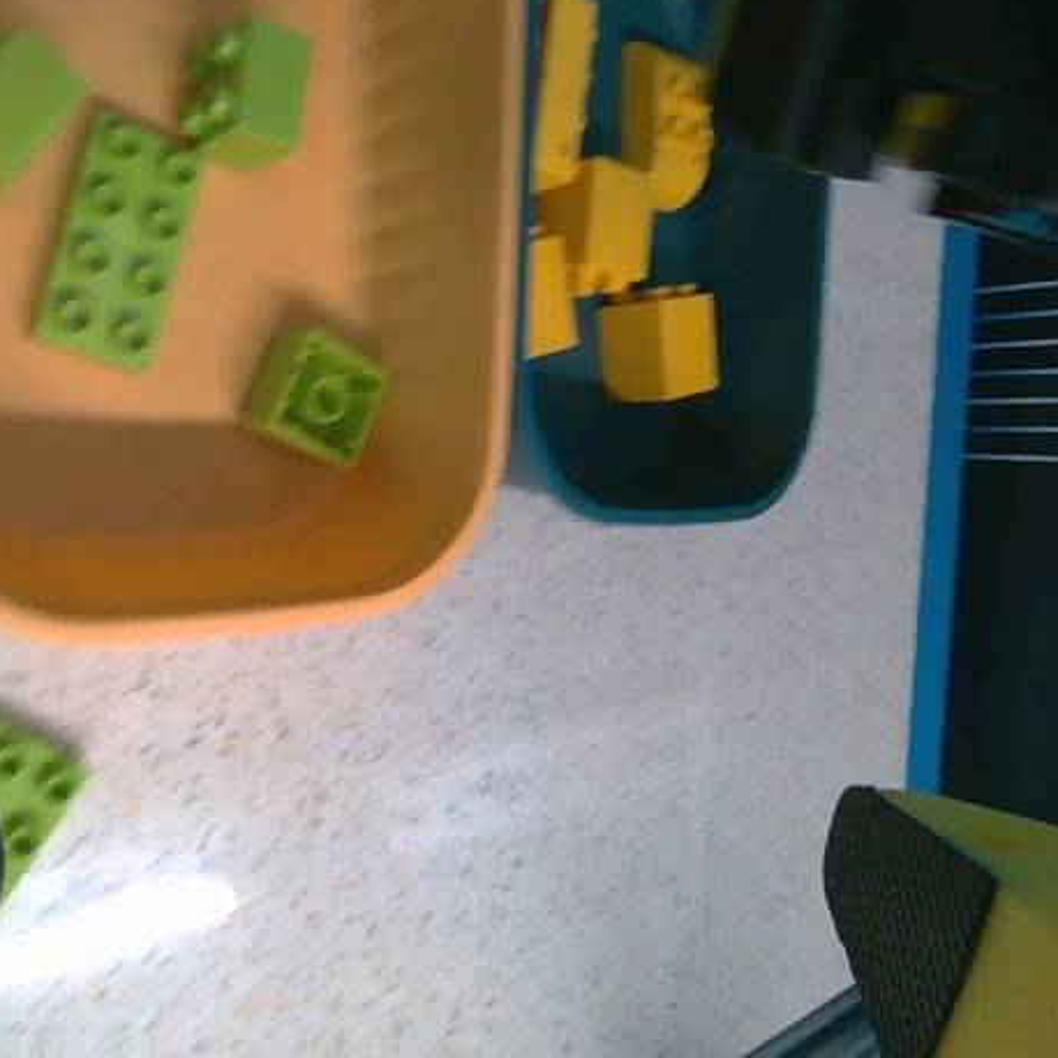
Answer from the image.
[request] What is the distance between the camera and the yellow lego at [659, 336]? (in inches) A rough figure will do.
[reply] 14
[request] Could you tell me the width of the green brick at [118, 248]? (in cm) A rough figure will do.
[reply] 3
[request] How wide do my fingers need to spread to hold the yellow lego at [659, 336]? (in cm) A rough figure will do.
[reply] 4
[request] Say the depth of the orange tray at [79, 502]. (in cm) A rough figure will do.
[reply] 25
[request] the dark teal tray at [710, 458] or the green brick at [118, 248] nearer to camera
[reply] green brick
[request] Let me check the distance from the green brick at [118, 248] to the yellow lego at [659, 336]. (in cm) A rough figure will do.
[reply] 21
